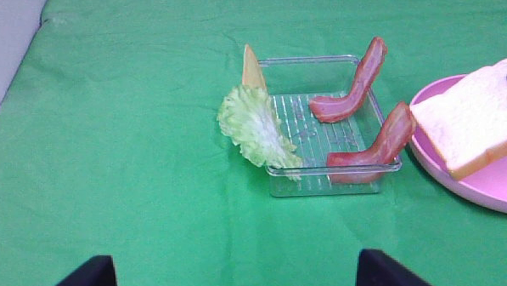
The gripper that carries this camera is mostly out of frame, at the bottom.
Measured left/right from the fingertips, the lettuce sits 19 mm to the right.
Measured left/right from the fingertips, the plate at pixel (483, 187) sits 269 mm to the right.
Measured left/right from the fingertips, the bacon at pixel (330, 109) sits 129 mm to the right.
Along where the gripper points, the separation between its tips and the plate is 307 mm.
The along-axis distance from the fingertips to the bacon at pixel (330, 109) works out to 420 mm.
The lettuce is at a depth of 436 mm.
